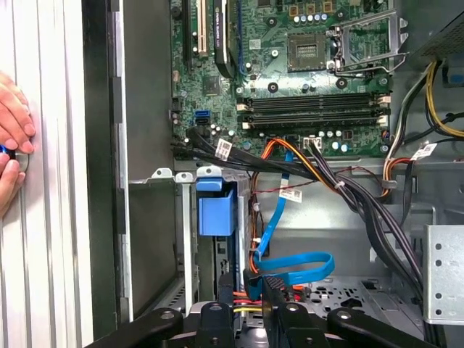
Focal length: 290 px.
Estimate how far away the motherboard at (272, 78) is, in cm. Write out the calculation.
Actual size ≈ 24.5 cm
Opposite edges: (172, 78), (390, 78)
Size in the image = 390 − 172 = 218 px
Distance = focal length × actual size / size in the image = 290 × 24.5 / 218 = 32.6 cm
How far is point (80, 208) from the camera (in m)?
0.394
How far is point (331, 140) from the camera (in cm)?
31.7
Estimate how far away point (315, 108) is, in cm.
31.4
